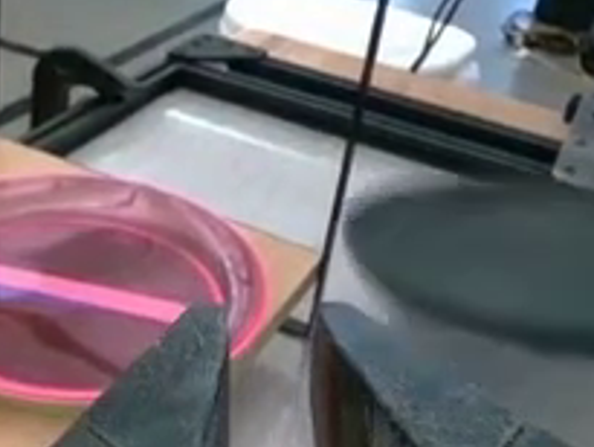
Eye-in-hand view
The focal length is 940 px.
Tell me which of the point at [320, 7] and the point at [186, 329] sits nearer to the lens. Reply in plain English. -> The point at [186, 329], by the look of it.
Tell me which of the point at [172, 140] and the point at [175, 21] sits nearer to the lens. Reply in plain English. -> The point at [172, 140], by the look of it.
Tell me which of the point at [65, 227] and the point at [215, 204] sits nearer to the lens. Reply in plain English. -> The point at [65, 227], by the look of it.
For this image, determine the depth of the point at [273, 433]. Measure in centimeters. Reply in plain English. -> Estimated at 41.4 centimetres.
What's the spatial distance between the point at [215, 204] and the point at [186, 329]? Measure in centimeters. Reply in plain English. -> approx 47.9 centimetres
